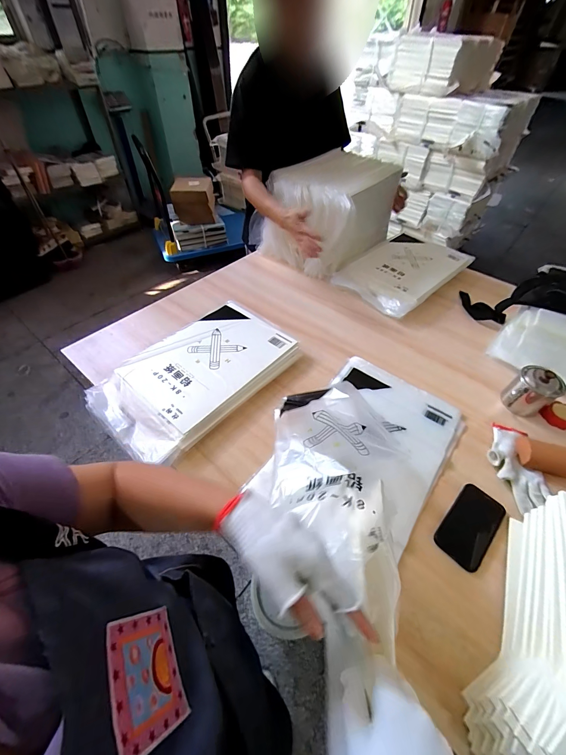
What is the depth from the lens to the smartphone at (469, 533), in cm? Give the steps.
Edges: (490, 496), (451, 559)
Real span parallel to the image plane ≈ 13.5 cm
Span in pixels = √((490 − 451)² + (559 − 496)²) = 74 px
Focal length ≈ 300 px
Distance = focal length × real span / span in pixels = 300 × 13.5 / 74 = 54.7 cm
